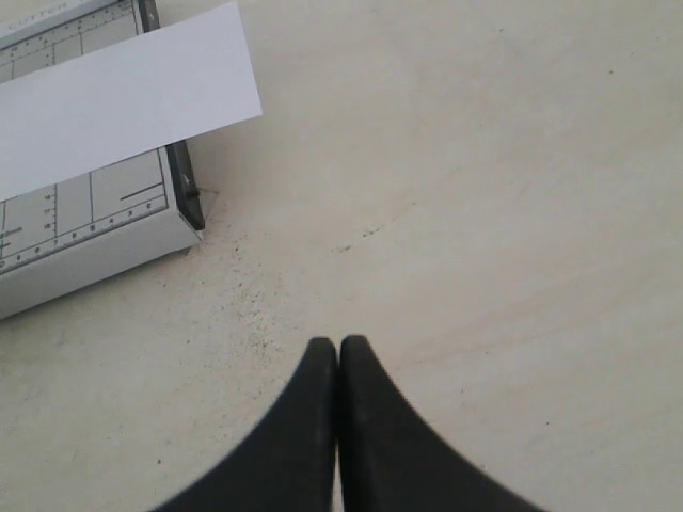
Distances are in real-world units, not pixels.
Euclidean the point at (593, 378)–the point at (244, 144) ... 9.0 inches.
point-to-point distance the point at (671, 363)–the point at (317, 274) ... 6.2 inches.
depth of the point at (244, 144) ... 12.9 inches.
depth at the point at (448, 422) ... 8.6 inches.
the point at (671, 363) distance to camera ... 8.4 inches.
farther from camera (the point at (90, 286) vs the point at (593, 378)) ... The point at (90, 286).
